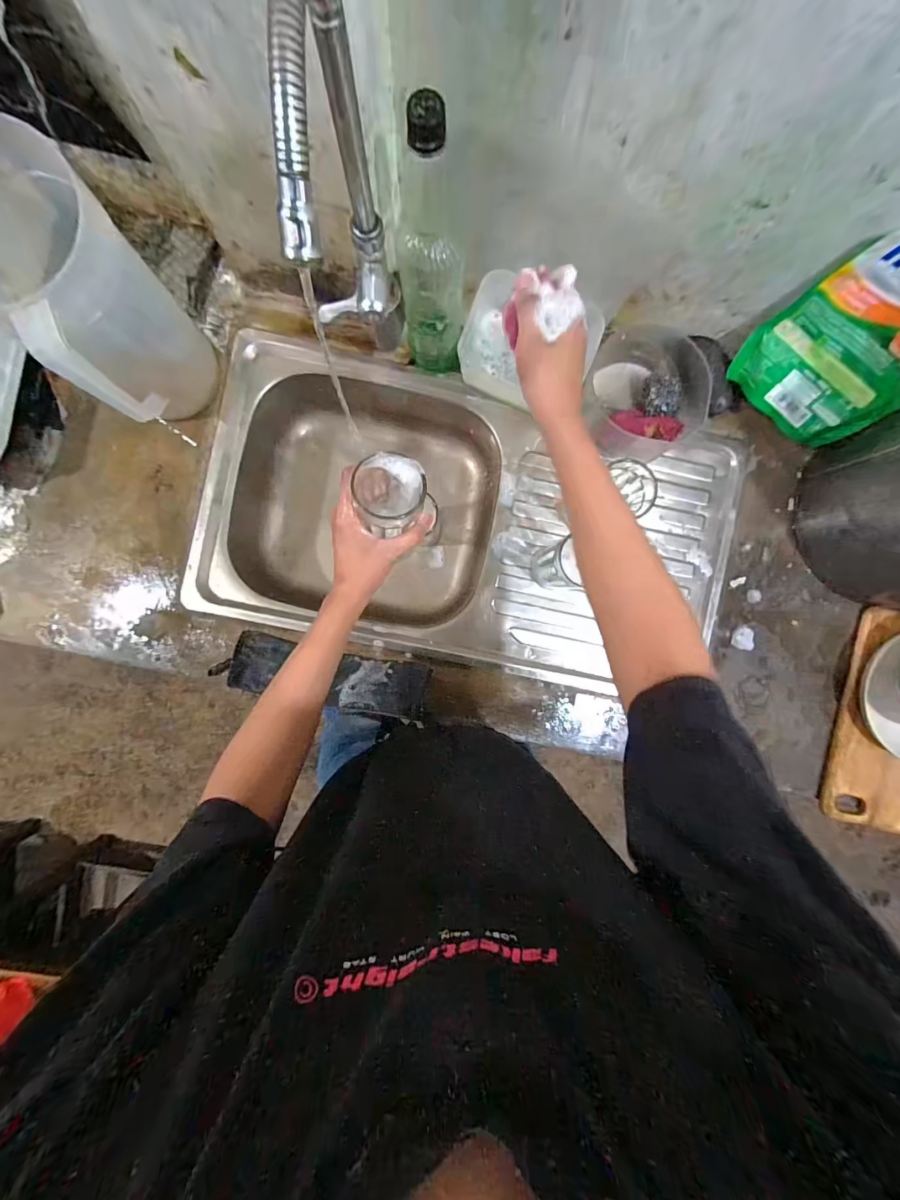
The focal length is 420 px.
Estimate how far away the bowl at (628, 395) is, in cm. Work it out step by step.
Edge pixels: (648, 326), (648, 462)
Actual size ≈ 18.3 cm
Apparent size = 462 - 326 = 136 px
Depth = focal length × actual size / apparent size = 420 × 18.3 / 136 = 56.5 cm
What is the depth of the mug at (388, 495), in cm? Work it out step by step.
Edge pixels: (391, 453), (391, 539)
Actual size ≈ 9.0 cm
Apparent size = 539 - 453 = 86 px
Depth = focal length × actual size / apparent size = 420 × 9.0 / 86 = 44.0 cm
